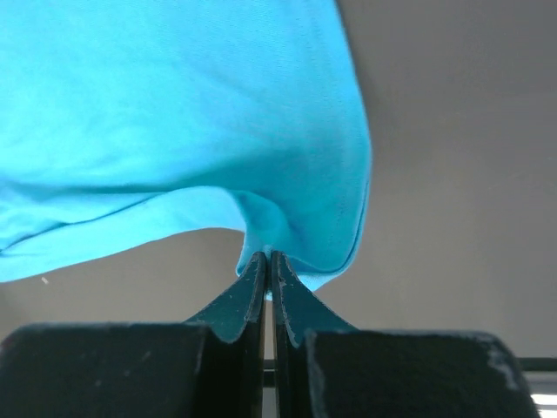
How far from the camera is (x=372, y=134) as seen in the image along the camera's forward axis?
182 millimetres

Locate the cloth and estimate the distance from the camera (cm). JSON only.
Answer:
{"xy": [174, 113], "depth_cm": 20.2}

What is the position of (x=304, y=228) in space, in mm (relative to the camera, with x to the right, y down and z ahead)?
(15, 10, 202)

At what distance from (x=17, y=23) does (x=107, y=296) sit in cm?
22.7

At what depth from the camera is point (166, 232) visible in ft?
0.819

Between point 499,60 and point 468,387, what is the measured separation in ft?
0.551

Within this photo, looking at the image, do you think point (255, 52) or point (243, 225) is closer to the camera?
point (255, 52)

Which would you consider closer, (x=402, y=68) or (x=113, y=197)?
(x=402, y=68)

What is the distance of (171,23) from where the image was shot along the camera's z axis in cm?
17.7

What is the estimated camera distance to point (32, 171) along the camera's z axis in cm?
25.0

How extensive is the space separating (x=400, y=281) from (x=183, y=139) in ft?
0.551

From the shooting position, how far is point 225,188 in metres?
0.217

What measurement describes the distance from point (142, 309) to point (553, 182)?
0.323 metres

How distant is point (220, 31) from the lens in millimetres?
173

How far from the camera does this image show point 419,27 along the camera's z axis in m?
0.152

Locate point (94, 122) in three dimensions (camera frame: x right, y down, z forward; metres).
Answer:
(-0.119, -0.058, 0.219)

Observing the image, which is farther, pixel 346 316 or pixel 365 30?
pixel 346 316

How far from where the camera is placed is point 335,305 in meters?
0.252
